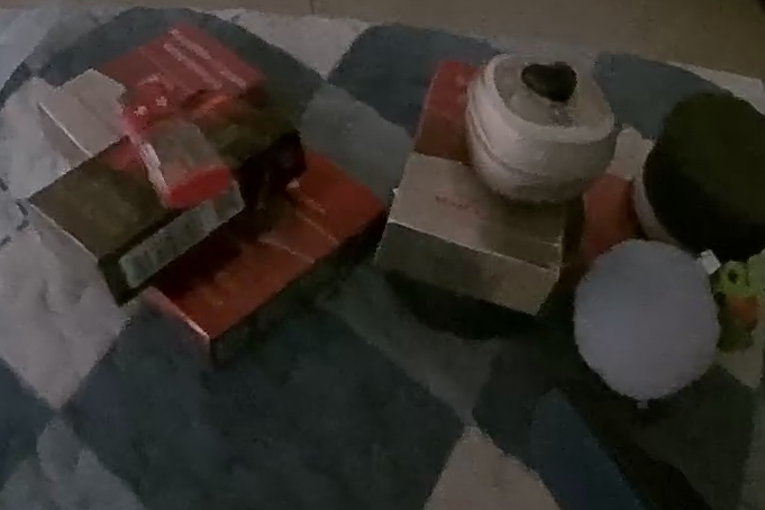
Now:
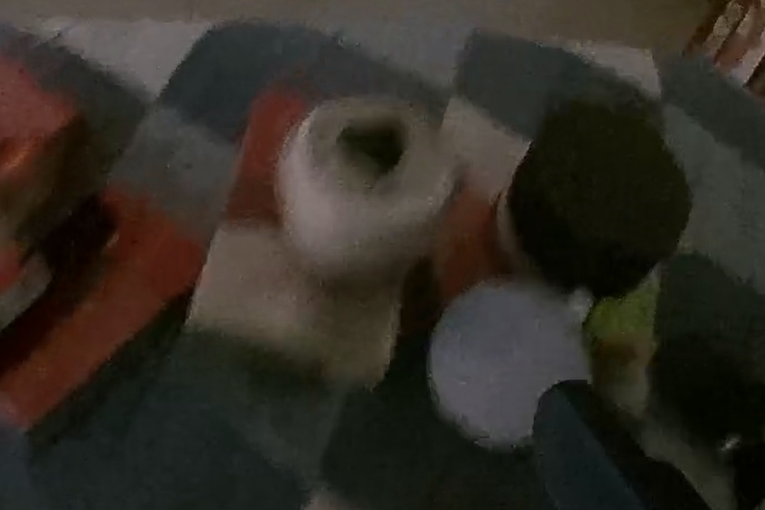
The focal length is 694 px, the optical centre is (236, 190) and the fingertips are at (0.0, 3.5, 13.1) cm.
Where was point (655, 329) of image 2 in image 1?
out of view
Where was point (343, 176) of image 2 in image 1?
[526, 105]
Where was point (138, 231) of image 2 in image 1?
[316, 182]
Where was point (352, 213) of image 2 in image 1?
[536, 132]
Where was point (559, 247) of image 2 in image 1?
[692, 214]
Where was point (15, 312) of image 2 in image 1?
[207, 231]
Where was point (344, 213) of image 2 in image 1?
[530, 136]
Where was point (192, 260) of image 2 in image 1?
[370, 203]
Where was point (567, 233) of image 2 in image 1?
[702, 198]
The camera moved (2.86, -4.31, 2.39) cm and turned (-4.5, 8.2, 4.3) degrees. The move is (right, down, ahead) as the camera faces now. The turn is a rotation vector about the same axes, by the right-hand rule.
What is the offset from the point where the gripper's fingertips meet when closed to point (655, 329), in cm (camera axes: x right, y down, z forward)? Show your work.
Match in image 1: out of view, so can't triangulate
Estimated depth ~ 27.9 cm
Right of the camera ~ 19.7 cm
Down from the camera ~ 6.6 cm
From the fingertips = (right, down, depth) - fingertips = (19.7, 6.6, 27.9) - (0.0, 3.5, 13.1) = (19.7, 3.1, 14.8) cm
Would closing now pinch that exact spot? no
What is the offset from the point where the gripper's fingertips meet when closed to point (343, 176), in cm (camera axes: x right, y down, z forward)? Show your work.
Match in image 1: (526, 105)
Lens distortion: large, but it mostly cancels out here
Corrected for the turn = (526, 105) rotated by (4.5, -8.2, -4.3) degrees = (409, 37)
Parallax in y = 37 - 176 = -139 px
Pixels from centre = 37 - 190 = -153 px
Depth = (focal length * move down - pixels from centre * move ahead) / parallax = (694 * (-4.31) - (-153) * 2.39) / (-139) = (-2991.14 - (-365.67)) / (-139) = -2625.47 / (-139) = 18.9 cm
Right of the camera = (x - centre x) * depth / focal length = (343 - 236) * 18.9 / 694 = 2.9 cm
Down from the camera = (y - centre y) * depth / focal length = (176 - 190) * 18.9 / 694 = -0.4 cm
From the fingertips = (right, down, depth) - fingertips = (2.9, -0.4, 18.9) - (0.0, 3.5, 13.1) = (2.9, -3.9, 5.8) cm
Would closing now pinch that exact spot? no
